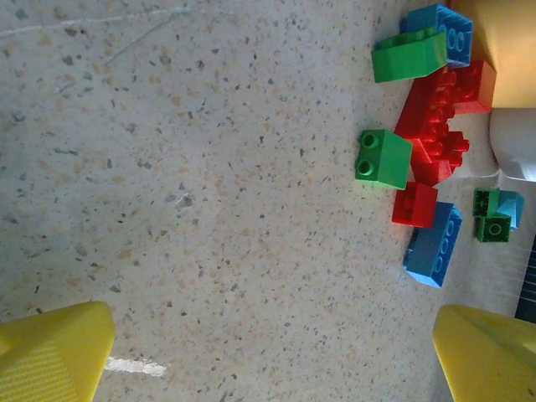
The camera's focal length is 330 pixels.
### If an object sitting exactly at the photo's centre swapped places with the green brick located at <382, 163>, which way would that object move, left or right?
right

### When packing items in order from the camera's right side to its left side, would the gripper be packed after the small blue brick located at <511, 200>?
yes

### If I tell a helper to swap the small blue brick located at <511, 200> with the green brick located at <382, 163>, in which direction would they carry the green brick located at <382, 163> across the image, left or right?
right

### If the picture loses rows of pixels from its bottom, does the small green lego located at <494, 228> outlast the green brick located at <382, 163>?
no

### Measuring the small green lego located at <494, 228>'s sideways offset from the gripper along the camera's right-to-left axis, is it negative or positive?
negative

### Suppose a person claims the small blue brick located at <511, 200> is farther from the lens than the green brick located at <382, 163>. Is that person right or wrong?
right

